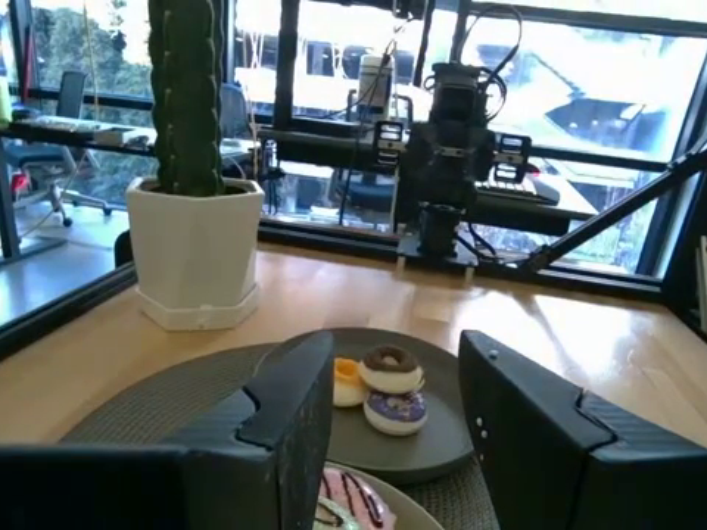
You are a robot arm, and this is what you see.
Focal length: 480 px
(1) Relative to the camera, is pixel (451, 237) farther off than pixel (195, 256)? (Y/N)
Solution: Y
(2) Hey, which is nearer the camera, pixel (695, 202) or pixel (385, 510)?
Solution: Pixel (385, 510) is nearer the lens.
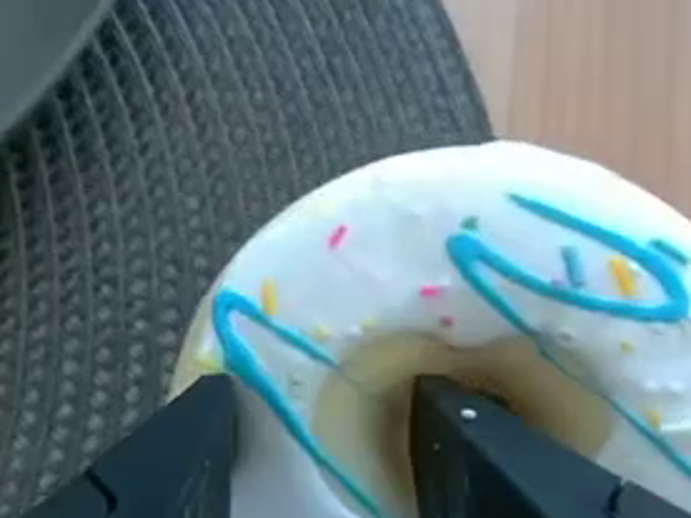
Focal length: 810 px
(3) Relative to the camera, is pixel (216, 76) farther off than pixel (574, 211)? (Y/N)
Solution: Y
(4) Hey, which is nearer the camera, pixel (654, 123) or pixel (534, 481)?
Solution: Pixel (534, 481) is nearer the lens.
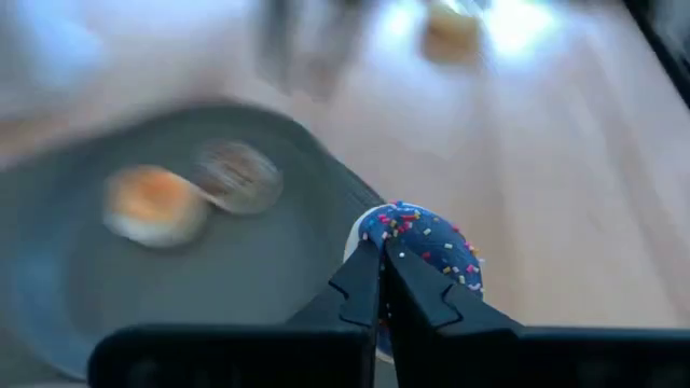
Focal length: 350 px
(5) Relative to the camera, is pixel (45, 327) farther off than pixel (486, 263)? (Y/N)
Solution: N
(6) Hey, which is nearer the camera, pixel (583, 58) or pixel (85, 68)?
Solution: Pixel (85, 68) is nearer the lens.
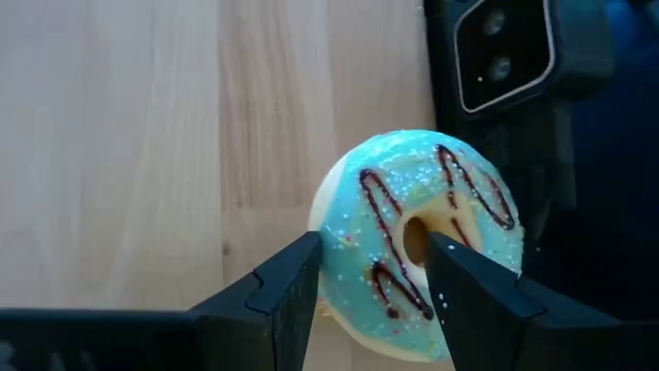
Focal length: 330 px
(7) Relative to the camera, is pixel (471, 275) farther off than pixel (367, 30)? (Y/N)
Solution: N
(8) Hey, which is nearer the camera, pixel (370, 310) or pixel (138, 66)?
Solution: Pixel (370, 310) is nearer the lens.
